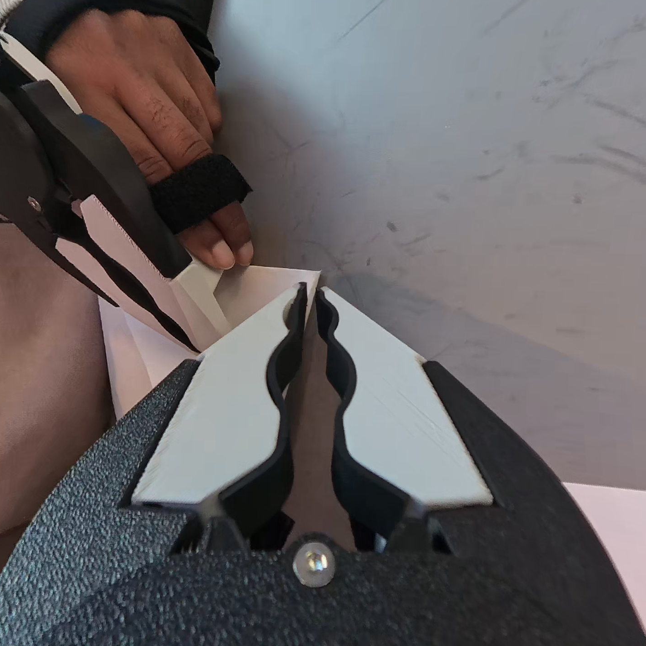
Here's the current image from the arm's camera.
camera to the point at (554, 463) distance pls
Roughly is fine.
0.11 m.
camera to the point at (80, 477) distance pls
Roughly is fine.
0.07 m.
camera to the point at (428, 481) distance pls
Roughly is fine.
0.07 m.
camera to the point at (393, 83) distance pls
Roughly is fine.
0.15 m.
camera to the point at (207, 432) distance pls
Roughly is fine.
0.08 m.
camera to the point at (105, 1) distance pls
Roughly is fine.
0.14 m.
